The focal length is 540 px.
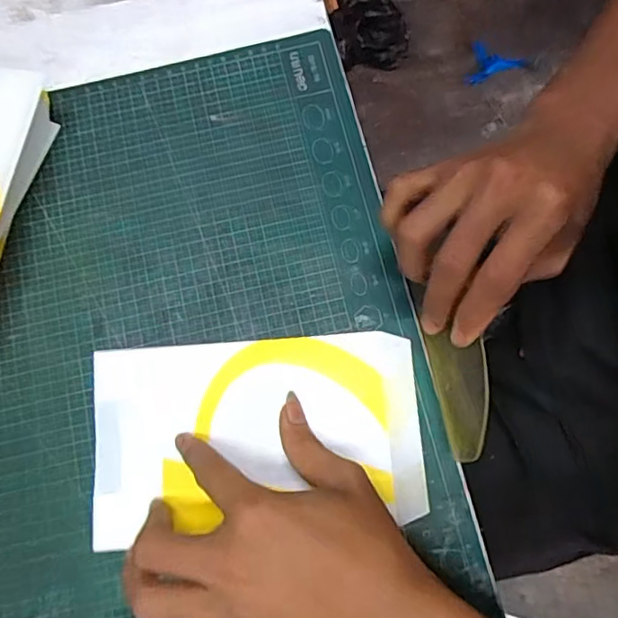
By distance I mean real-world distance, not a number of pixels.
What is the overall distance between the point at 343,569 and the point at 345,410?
0.352 ft

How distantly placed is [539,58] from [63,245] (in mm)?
1184

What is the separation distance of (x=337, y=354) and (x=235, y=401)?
0.07 metres

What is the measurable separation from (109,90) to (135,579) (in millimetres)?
327

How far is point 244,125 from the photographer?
14.92 inches

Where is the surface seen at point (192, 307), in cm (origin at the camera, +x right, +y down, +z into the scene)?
(-7.5, -0.1, 34.6)

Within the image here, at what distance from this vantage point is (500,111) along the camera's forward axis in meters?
1.19

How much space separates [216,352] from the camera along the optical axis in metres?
0.34

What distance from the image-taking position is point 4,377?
1.120 ft

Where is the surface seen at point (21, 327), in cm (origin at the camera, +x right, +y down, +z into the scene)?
(-18.8, 1.2, 34.9)

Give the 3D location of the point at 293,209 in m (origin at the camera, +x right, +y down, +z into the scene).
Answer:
(-0.011, -0.067, 0.361)

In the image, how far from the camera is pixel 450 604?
0.759 ft

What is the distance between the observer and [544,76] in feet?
3.93

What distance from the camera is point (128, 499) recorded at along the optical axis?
317mm

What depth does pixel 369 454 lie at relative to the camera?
1.056 feet

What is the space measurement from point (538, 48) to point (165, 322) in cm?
120.5

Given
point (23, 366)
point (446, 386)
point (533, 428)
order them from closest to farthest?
point (446, 386) → point (23, 366) → point (533, 428)

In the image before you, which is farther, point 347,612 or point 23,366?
point 23,366

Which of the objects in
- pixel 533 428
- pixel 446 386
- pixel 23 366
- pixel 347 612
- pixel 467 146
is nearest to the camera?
pixel 347 612

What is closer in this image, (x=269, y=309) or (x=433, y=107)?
(x=269, y=309)

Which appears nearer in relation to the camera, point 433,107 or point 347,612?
point 347,612

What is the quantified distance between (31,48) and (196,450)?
334mm

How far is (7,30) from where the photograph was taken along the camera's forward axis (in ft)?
1.36
